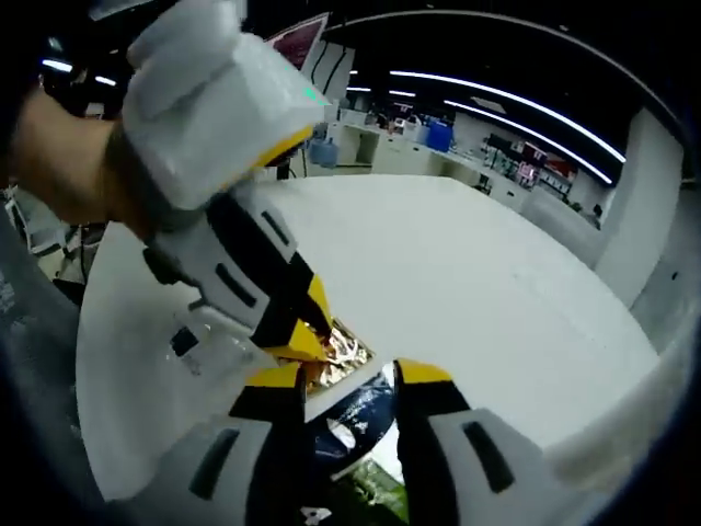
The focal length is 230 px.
Prompt: How far is the blue sachet at pixel column 353, row 422 from where the picture was taken (m)? Answer in JSON.
Response: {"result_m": 0.12}

Prompt: Estimate the camera's range to the table at pixel column 482, row 285. Answer in m. Answer in JSON.
Response: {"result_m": 0.27}

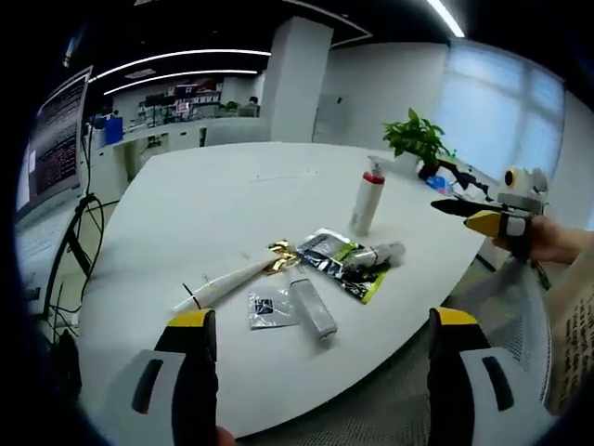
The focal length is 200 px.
Prompt: How far is the small bottle at pixel column 376, row 254 from where the picture was taken (m)? Answer in JSON.
Response: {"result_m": 0.32}

Prompt: Estimate the camera's range to the surface at column 357, row 301. Answer in m. Answer in JSON.
Response: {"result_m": 0.27}

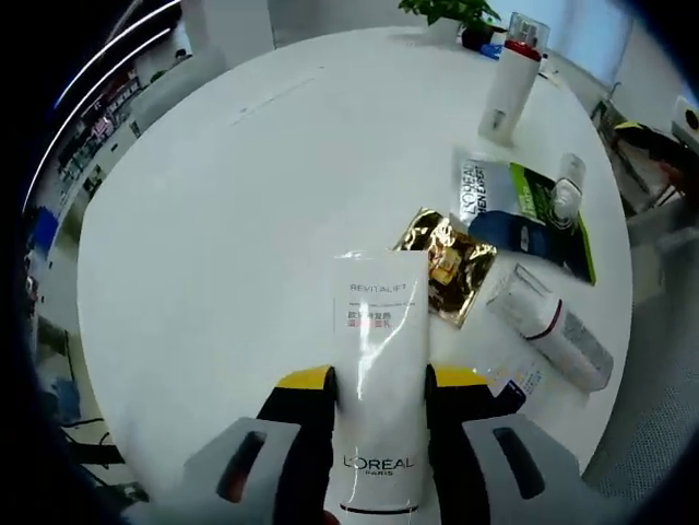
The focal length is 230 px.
Prompt: How far is the surface at column 359, row 217 from where the picture was taken (m)? Answer in JSON.
Response: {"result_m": 0.17}

Prompt: Estimate the camera's range to the gold sachet at pixel column 450, row 261. Answer in m. Answer in JSON.
Response: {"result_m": 0.15}

